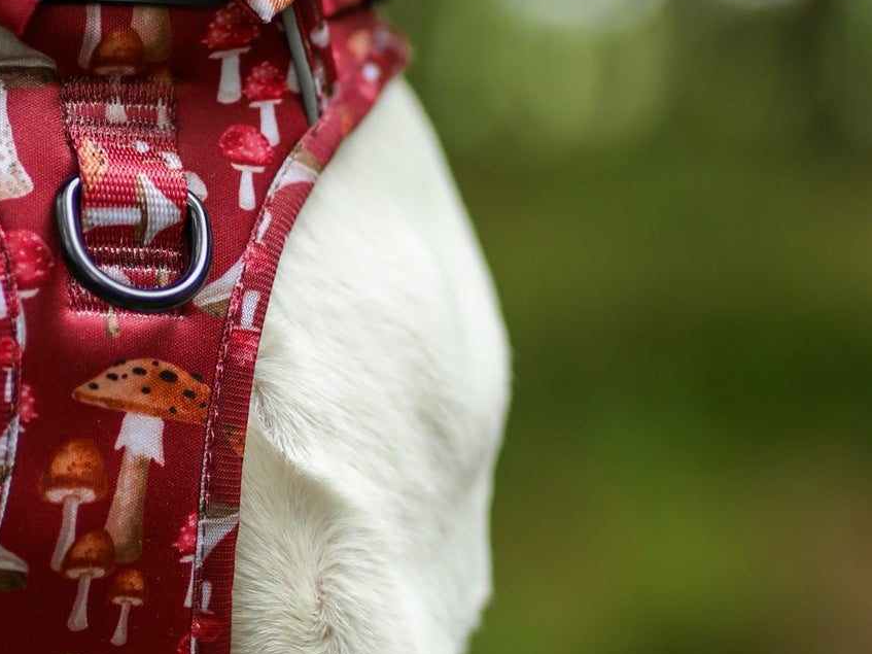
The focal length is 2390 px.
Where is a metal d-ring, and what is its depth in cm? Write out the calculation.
Location: (124, 288)
Edges: (56, 227), (206, 277)
Span in the image = √((206 − 56)² + (277 − 227)²) = 158 px
Actual span ≈ 3.7 cm
Distance from the camera = focal length × actual span / span in the image = 2390 × 3.7 / 158 = 56.0 cm
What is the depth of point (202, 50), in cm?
58.6
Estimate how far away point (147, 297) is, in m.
0.556
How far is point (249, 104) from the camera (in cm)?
59.0
